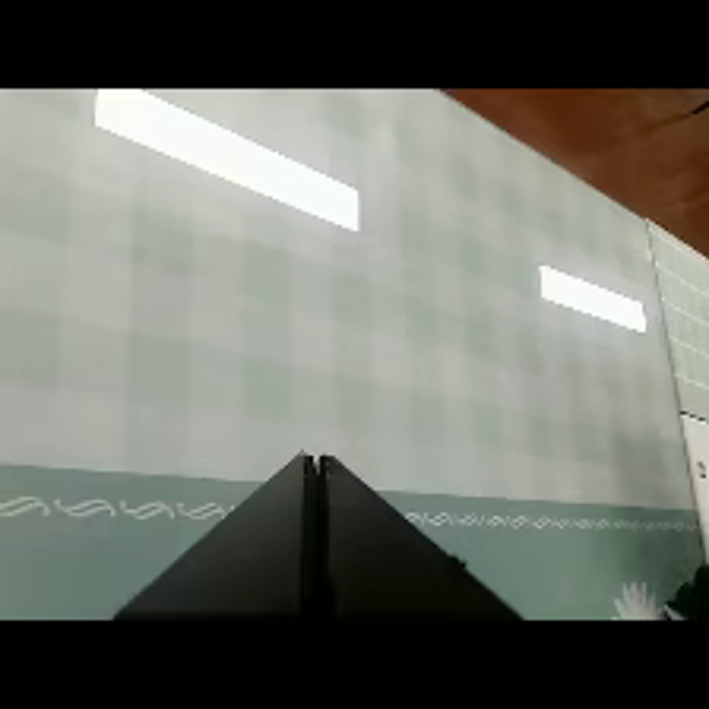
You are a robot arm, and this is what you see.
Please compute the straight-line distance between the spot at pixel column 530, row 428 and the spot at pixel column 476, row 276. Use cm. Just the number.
14.1
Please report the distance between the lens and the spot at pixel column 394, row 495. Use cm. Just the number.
53.0
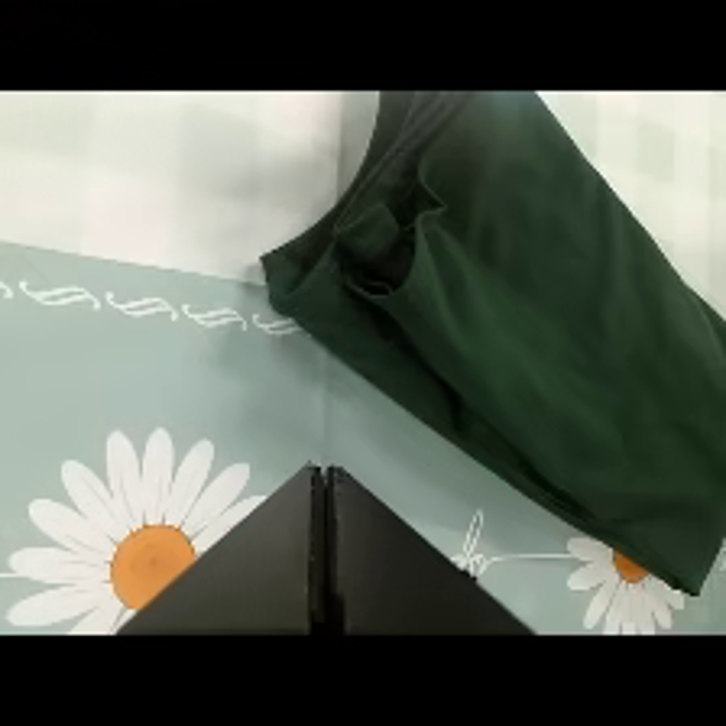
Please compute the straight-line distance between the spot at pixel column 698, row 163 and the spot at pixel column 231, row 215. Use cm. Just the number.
36.1
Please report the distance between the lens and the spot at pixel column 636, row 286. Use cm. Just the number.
45.8
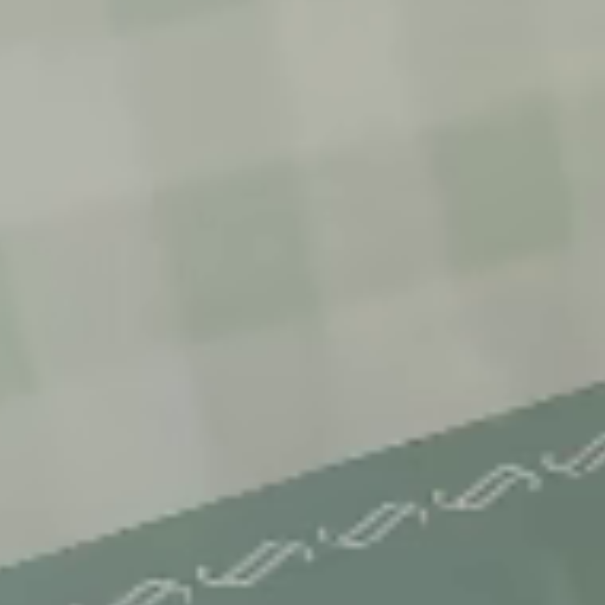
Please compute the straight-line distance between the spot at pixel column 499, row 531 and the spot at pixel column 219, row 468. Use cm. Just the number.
8.5
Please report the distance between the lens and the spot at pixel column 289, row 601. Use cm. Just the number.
39.2
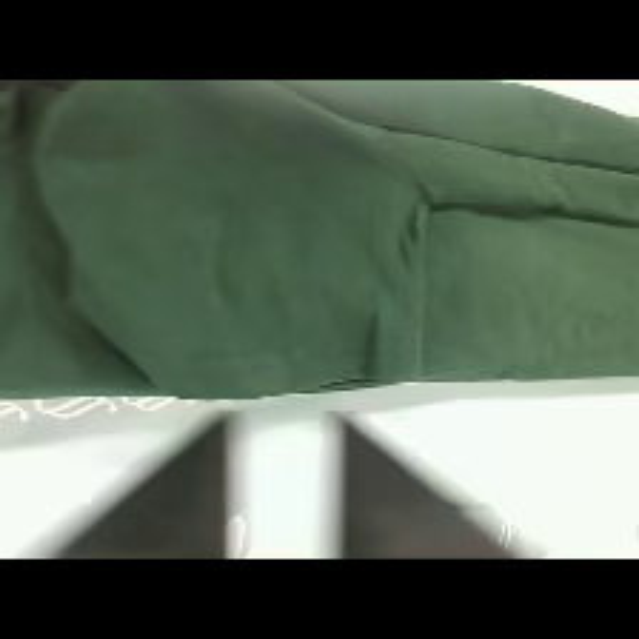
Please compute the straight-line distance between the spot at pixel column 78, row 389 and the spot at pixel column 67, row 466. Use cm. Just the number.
3.2
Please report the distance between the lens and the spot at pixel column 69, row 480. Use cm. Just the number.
28.0
